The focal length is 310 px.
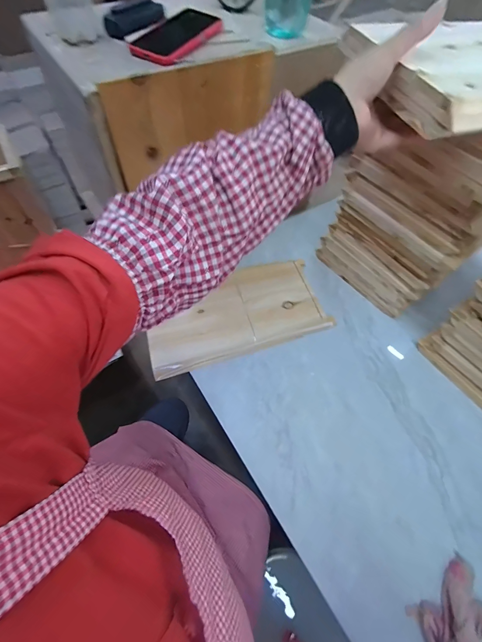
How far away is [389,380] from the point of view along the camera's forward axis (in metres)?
0.581

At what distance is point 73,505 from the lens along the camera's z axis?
0.191 meters

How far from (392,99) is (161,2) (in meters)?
0.473

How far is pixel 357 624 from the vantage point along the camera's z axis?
1.329 ft

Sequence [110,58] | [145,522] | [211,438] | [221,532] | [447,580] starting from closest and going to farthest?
[145,522] < [447,580] < [110,58] < [221,532] < [211,438]

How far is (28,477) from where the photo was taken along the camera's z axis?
0.155m

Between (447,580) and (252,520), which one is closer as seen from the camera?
(447,580)

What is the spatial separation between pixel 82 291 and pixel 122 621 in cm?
19.0

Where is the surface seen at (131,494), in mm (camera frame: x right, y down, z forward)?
(-89, 141, 247)

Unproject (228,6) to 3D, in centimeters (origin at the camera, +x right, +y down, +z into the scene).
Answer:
(-2.5, -60.1, 58.2)

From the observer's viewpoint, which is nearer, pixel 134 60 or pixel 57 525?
pixel 57 525

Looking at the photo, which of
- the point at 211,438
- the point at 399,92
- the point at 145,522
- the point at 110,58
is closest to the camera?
the point at 145,522

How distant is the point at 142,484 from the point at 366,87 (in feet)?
1.425

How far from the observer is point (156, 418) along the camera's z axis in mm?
803

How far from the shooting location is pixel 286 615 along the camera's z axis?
70.5 cm

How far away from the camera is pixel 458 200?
1.322ft

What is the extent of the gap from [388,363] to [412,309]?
0.495 feet

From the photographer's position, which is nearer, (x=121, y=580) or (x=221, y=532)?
(x=121, y=580)

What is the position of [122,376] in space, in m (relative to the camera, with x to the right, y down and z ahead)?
(-0.482, 0.227, 1.243)

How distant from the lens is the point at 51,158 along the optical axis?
1.234 m

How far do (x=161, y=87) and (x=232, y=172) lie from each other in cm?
27.6

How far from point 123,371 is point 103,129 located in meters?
0.979

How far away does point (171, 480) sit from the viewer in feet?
1.929
